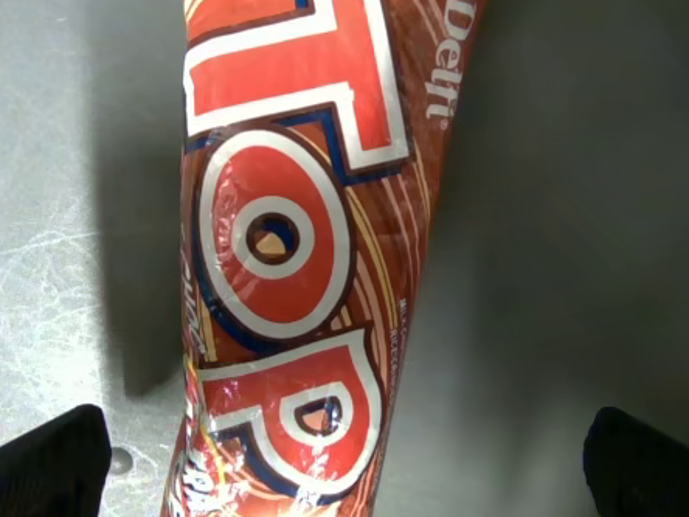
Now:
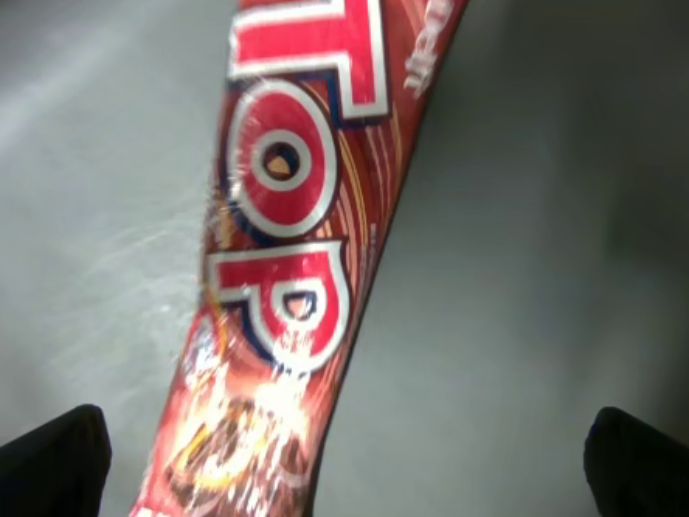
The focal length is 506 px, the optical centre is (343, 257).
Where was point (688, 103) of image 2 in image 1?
[535, 69]
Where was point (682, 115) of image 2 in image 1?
[530, 86]
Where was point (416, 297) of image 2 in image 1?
hidden
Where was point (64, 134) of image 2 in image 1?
out of view
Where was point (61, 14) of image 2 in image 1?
out of view
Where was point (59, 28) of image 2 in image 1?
out of view
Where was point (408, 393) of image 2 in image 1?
hidden
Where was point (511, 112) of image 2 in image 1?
hidden
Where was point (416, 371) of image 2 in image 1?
hidden
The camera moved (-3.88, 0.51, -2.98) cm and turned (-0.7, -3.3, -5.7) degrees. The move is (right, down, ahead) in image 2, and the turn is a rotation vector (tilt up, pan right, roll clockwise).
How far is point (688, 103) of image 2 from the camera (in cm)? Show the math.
Same point in image 1: (535, 69)
Lens distortion: small
With the camera's turn undone = (535, 69) rotated by (0.7, 3.3, 5.7) degrees = (589, 79)
Parallax in x = 589 - 688 = -99 px
Pixels from centre = 589 - 343 = 246 px
Depth = (focal length * move right - pixels from centre * move ahead) / parallax = (506 * (-3.88) - 246 * (-2.98)) / (-99) = (-1963.28 - (-733.08)) / (-99) = -1230.2 / (-99) = 12.4 cm
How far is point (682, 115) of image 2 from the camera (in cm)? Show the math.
Same point in image 1: (530, 86)
Lens distortion: small
With the camera's turn undone = (530, 86) rotated by (0.7, 3.3, 5.7) degrees = (582, 96)
Parallax in x = 582 - 682 = -100 px
Pixels from centre = 582 - 343 = 239 px
Depth = (focal length * move right - pixels from centre * move ahead) / parallax = (506 * (-3.88) - 239 * (-2.98)) / (-100) = (-1963.28 - (-712.22)) / (-100) = -1251.06 / (-100) = 12.5 cm
